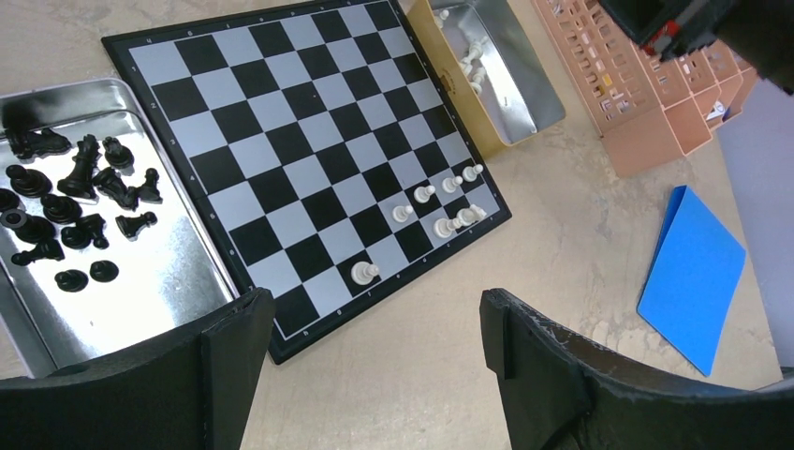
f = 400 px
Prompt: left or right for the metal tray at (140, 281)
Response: Left, as far as I can tell.

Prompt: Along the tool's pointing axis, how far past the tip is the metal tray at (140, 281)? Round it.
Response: Around 3 in to go.

